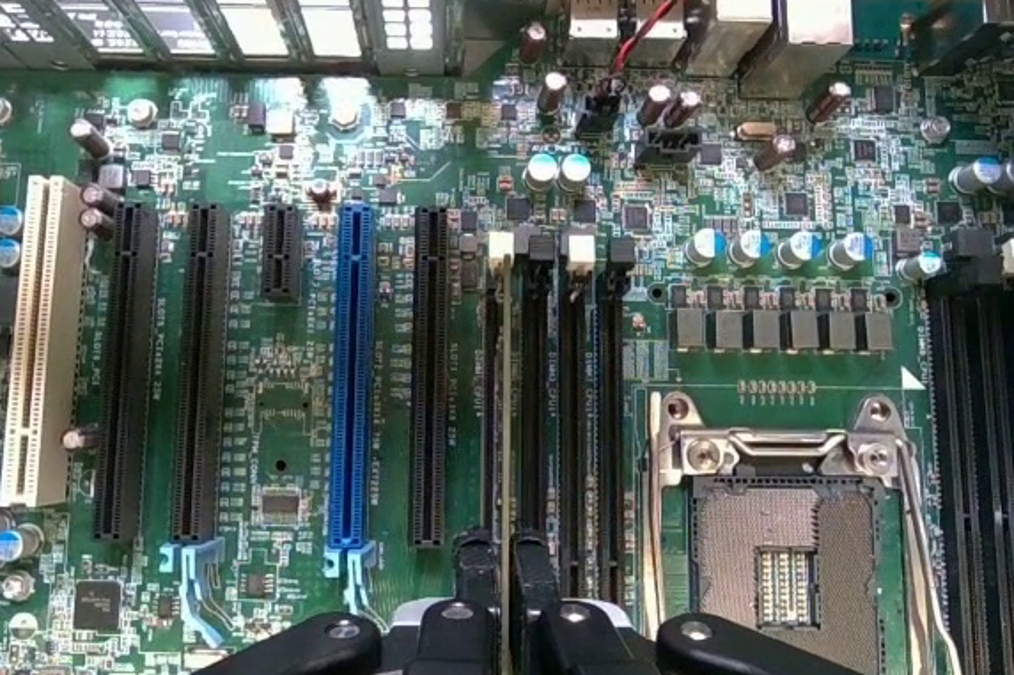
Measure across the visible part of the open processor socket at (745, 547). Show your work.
Physical size ≈ 7.5 cm
Edges: (642, 546), (929, 551)
Size in the image = sqrt((929 - 642)^2 + (551 - 546)^2) = 287 px
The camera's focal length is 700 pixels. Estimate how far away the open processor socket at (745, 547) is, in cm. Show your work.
Depth = focal length * physical size / size in the image = 700 * 7.5 / 287 = 18.3 cm
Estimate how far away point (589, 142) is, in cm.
19.9
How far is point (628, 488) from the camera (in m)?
0.186
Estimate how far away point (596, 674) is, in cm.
8.9
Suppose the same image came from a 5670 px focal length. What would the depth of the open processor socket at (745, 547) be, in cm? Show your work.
Depth = focal length * physical size / size in the image = 5670 * 7.5 / 287 = 148.2 cm
